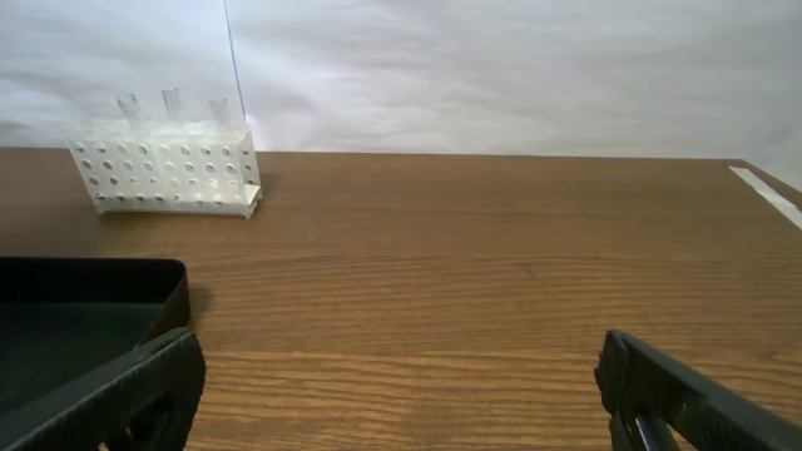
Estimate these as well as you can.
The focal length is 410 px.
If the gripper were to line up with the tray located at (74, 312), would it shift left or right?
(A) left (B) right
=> (A) left
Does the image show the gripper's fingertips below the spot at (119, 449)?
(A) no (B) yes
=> (A) no
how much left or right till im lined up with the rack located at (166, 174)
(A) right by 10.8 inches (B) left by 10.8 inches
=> (B) left by 10.8 inches
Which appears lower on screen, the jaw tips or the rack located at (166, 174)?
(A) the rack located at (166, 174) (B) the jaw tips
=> (B) the jaw tips
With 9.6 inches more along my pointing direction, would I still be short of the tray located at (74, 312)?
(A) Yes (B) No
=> (B) No
